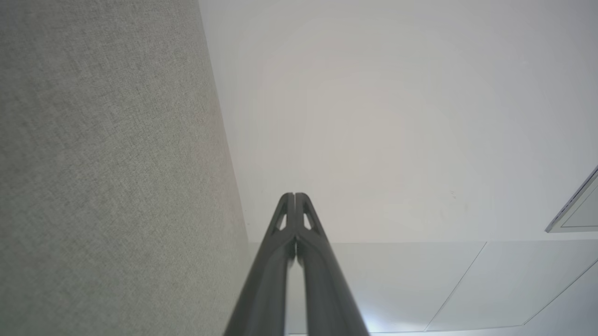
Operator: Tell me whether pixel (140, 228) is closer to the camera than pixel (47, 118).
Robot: No
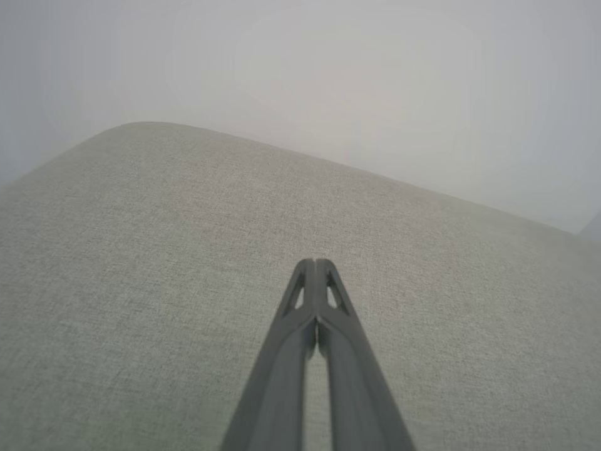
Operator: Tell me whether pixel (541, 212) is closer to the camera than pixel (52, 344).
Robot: No
